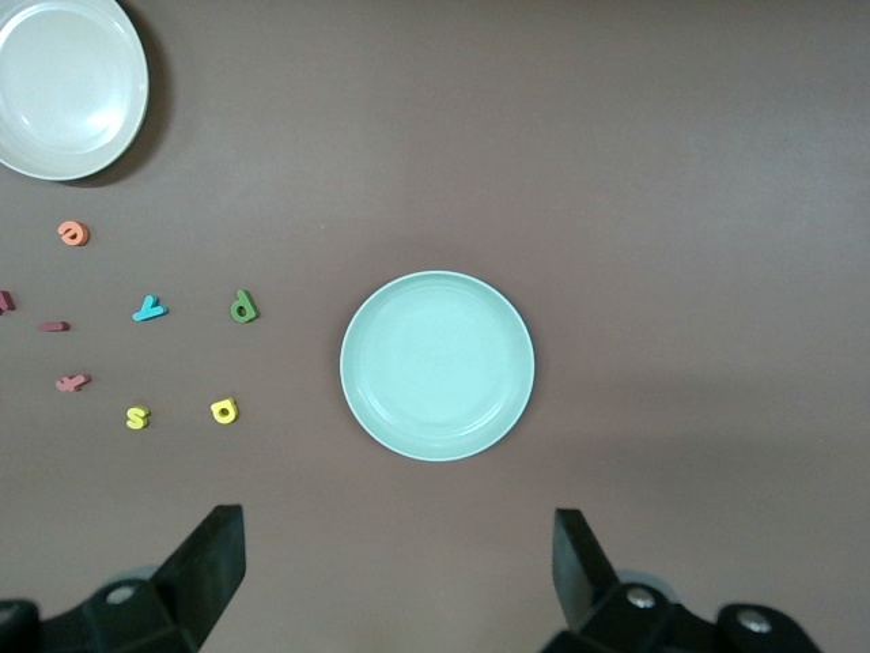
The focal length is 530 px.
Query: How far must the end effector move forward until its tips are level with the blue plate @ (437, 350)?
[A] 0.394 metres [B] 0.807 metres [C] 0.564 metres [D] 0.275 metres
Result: [A]
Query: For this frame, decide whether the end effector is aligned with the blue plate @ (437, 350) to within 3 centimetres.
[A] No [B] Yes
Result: [B]
